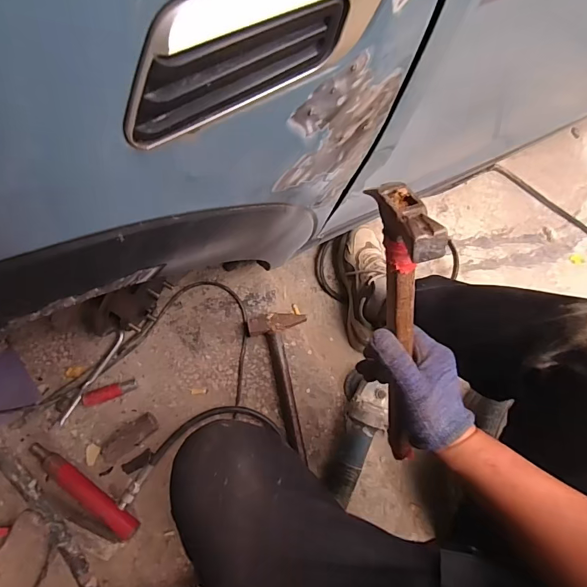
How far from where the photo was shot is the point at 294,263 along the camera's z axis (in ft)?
2.96

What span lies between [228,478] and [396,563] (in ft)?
0.64

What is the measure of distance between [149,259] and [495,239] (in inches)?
35.08

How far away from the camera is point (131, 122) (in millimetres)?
244

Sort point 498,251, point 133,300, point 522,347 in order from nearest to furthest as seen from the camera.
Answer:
point 522,347 < point 133,300 < point 498,251

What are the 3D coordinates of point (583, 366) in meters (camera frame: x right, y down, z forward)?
(0.286, 0.073, 0.418)

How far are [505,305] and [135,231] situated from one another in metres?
0.44

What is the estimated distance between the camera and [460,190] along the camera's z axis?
3.409 ft

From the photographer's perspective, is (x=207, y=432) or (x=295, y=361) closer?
(x=207, y=432)

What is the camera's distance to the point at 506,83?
100.9 centimetres

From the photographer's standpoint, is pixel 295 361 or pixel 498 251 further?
pixel 498 251

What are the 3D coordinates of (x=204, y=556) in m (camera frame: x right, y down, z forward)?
(-0.105, 0.310, 0.445)

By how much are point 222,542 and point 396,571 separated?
184 mm

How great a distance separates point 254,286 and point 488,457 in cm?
58.6

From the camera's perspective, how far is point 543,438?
42.7 cm

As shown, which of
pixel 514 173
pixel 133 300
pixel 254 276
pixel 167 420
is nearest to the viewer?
pixel 133 300

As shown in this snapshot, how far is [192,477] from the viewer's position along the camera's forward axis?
1.545ft

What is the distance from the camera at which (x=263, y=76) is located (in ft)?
0.87

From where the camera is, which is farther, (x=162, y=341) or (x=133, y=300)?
(x=162, y=341)

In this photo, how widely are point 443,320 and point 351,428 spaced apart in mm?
272

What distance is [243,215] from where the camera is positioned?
0.42m

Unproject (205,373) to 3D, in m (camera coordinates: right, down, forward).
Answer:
(-0.189, 0.169, 0.821)

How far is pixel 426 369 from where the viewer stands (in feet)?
1.31
